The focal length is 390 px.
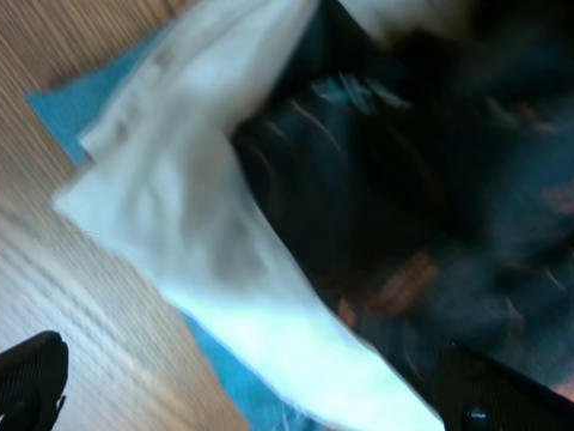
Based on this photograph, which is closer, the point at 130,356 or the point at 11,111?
the point at 11,111

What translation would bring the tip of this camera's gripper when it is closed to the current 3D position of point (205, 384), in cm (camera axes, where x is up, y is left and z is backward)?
(-8.0, 4.6, -16.1)

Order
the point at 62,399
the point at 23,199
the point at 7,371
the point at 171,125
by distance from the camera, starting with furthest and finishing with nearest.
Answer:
the point at 62,399 → the point at 23,199 → the point at 171,125 → the point at 7,371

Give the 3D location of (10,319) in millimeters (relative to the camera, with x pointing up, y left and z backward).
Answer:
(-63, 168, -220)

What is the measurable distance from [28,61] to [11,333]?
159 millimetres

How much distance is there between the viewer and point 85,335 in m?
0.231

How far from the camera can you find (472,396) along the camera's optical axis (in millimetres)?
83

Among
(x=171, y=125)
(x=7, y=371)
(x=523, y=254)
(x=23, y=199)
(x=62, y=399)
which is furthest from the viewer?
(x=62, y=399)

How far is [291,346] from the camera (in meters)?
0.196

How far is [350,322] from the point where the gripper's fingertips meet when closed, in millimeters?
69

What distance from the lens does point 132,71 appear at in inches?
7.41

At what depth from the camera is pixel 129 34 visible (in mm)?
195

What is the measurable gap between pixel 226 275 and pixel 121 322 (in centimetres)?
9.7

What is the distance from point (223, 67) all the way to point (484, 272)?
139mm

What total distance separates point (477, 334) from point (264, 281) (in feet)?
0.294

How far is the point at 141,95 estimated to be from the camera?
183mm

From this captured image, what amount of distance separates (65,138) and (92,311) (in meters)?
0.105

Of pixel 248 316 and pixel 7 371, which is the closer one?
pixel 7 371

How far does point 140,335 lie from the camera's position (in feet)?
0.780

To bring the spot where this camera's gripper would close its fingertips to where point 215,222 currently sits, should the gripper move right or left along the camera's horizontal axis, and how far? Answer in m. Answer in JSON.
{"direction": "left", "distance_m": 0.025}

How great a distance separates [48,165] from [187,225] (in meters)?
0.091

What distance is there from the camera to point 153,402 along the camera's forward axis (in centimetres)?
25.1

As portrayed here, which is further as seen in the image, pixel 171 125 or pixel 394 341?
pixel 171 125

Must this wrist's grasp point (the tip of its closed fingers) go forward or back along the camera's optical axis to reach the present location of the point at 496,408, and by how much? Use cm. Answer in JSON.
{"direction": "back", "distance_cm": 1.9}

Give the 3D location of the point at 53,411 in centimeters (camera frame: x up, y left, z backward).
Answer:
(-4.6, 5.5, -8.6)

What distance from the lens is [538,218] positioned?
146mm

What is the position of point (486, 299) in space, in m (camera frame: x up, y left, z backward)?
(-0.032, -0.075, -0.154)
